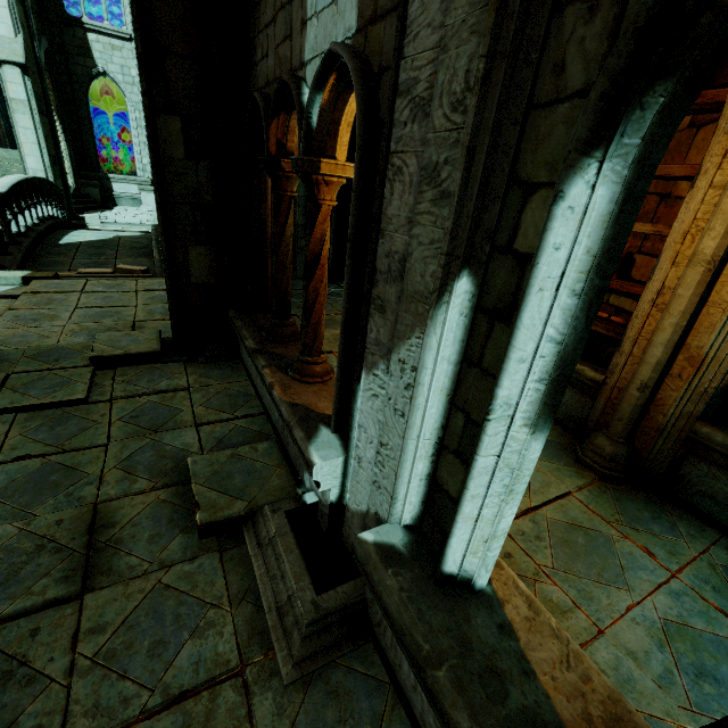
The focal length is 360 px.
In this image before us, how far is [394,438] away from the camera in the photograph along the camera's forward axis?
1961 mm

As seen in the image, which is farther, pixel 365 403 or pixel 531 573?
pixel 531 573

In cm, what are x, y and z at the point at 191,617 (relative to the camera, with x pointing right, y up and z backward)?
(-104, -153, -220)

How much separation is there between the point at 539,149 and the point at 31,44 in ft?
67.2

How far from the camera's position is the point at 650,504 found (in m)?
3.59

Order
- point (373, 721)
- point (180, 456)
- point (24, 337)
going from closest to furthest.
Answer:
point (373, 721) → point (180, 456) → point (24, 337)

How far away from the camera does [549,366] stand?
4.04 feet

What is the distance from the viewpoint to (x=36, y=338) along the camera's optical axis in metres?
5.14

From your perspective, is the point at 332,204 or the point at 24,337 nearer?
the point at 332,204

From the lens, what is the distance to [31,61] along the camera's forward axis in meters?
12.9

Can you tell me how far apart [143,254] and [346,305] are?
10.6 meters

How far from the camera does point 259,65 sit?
12.1 feet

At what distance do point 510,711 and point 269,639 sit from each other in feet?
4.63

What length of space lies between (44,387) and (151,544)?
2.70 meters

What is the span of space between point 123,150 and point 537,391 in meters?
32.5

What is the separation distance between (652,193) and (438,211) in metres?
4.06

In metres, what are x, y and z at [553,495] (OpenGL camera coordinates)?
(1.82, -1.26, -3.50)

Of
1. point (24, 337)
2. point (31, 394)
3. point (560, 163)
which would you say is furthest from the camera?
point (24, 337)

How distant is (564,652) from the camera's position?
157 centimetres

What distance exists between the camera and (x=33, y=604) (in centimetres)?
217

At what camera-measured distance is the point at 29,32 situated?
13047 millimetres

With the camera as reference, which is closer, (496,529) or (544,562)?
(496,529)

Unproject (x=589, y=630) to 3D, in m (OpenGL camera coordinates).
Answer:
(1.51, -1.79, -2.44)
